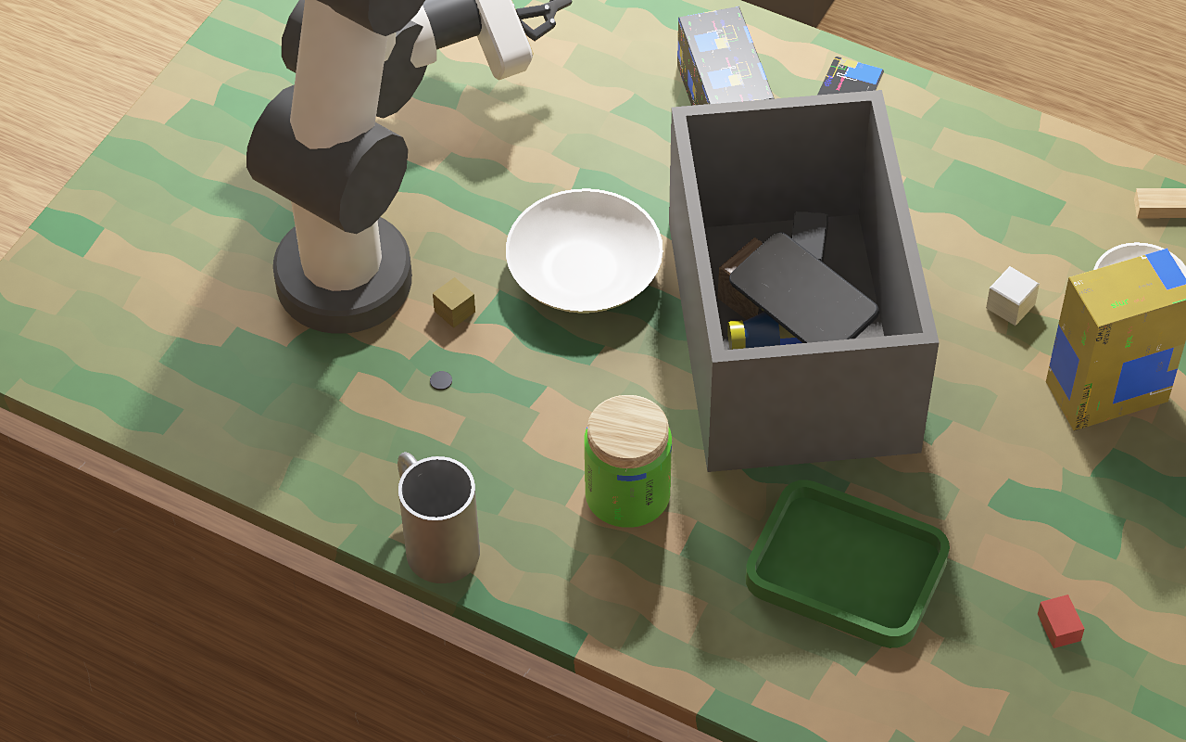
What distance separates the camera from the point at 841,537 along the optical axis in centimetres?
236.9

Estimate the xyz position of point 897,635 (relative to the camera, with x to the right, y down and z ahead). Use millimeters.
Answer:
(266, 231, 2287)

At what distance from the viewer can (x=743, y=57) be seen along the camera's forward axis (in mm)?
2626

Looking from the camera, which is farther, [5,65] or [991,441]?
[5,65]

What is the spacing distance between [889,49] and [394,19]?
1684mm

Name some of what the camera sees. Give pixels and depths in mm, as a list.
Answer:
- tray (847, 563): 2352 mm

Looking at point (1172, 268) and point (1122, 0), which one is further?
point (1122, 0)

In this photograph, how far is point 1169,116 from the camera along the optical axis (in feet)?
12.31

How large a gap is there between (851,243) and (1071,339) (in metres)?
0.28

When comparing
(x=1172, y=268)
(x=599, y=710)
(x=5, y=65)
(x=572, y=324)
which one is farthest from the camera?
(x=5, y=65)

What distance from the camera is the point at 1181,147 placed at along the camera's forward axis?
371.6 cm

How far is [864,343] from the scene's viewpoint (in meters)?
2.29

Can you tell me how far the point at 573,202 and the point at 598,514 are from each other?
36.0 centimetres

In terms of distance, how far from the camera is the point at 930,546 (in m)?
2.36

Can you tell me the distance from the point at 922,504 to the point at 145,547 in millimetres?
730

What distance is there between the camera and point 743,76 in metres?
2.61

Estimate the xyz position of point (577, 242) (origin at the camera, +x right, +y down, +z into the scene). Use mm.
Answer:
(-15, -126, 2575)

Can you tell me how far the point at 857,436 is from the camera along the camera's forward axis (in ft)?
7.86
